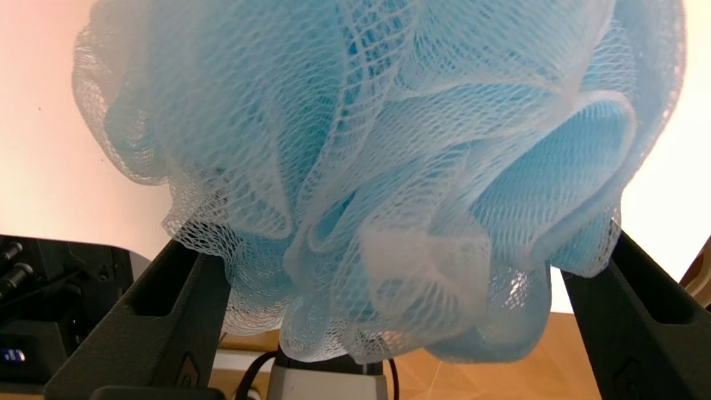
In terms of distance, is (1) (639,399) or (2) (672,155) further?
(2) (672,155)

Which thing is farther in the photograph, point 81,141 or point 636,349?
point 81,141

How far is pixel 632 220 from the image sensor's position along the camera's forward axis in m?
0.306

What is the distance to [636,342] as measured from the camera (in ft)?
0.249

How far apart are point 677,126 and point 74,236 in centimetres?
42.3

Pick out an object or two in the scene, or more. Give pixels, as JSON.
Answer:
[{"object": "pouf", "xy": [380, 139]}]

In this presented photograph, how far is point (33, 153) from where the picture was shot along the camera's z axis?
26.0 centimetres

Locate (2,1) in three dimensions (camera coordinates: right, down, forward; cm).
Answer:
(-19.1, -10.7, 22.4)

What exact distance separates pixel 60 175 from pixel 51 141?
2.3cm

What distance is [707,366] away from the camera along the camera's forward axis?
6.4cm

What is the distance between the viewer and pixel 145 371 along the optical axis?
0.063 meters

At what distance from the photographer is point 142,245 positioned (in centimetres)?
29.2

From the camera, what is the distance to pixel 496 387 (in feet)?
4.466

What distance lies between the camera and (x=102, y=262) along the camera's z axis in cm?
43.5

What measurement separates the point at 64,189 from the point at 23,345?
278 millimetres

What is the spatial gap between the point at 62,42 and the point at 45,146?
0.222ft

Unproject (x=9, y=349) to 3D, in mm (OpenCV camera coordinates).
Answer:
(-369, 160, 432)

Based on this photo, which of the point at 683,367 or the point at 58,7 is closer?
the point at 683,367
